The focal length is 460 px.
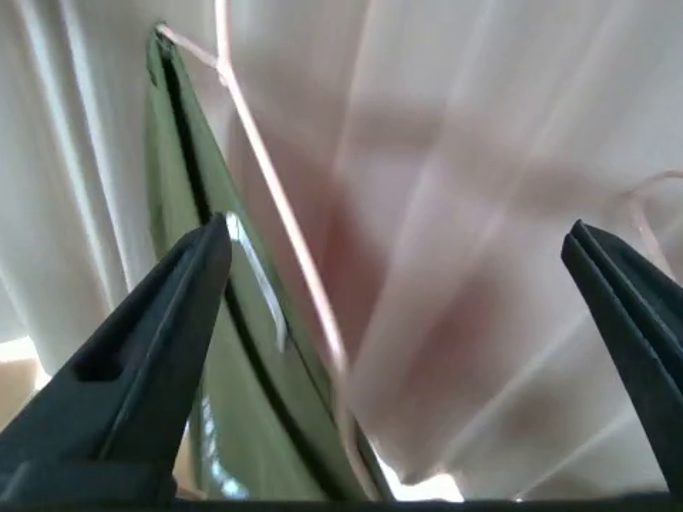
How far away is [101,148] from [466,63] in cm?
39.9

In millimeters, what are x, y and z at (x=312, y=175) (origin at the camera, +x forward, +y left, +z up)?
(499, 31, 86)

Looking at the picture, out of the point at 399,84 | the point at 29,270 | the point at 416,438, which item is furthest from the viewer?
the point at 416,438

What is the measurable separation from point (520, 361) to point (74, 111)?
26.85 inches

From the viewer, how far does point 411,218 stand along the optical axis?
1.733 ft

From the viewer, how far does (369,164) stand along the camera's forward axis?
0.477 metres

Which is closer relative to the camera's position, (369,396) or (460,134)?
(460,134)

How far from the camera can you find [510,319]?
0.642 m

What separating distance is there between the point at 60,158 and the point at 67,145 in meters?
0.021

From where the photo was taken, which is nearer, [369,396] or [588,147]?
[588,147]

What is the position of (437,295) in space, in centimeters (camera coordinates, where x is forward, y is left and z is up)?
(62.4, -13.0, -5.2)

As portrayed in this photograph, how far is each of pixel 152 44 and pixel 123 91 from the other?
6.9 cm

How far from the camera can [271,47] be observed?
1.315 feet

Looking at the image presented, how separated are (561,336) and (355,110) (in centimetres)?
45.1

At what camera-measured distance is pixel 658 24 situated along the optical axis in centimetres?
33.3

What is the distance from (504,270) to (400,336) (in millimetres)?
215

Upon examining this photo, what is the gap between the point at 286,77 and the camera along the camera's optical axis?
41.8 centimetres

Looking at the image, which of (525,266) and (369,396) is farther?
(369,396)

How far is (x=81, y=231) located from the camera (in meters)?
0.639

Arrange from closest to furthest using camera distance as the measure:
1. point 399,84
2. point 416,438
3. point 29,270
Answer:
point 399,84 < point 29,270 < point 416,438

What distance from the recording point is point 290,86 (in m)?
0.422

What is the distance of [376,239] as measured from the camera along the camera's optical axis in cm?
56.5

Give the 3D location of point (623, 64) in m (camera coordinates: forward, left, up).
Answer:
(0.359, -0.226, 0.154)
